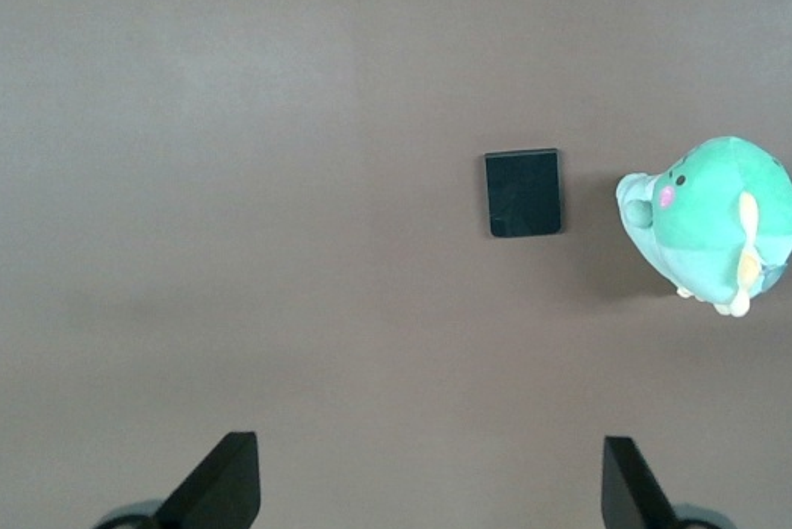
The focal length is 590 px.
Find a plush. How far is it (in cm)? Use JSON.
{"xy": [715, 220], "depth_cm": 40.4}
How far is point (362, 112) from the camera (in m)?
0.590
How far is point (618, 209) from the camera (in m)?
0.591
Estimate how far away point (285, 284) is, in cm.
62.6
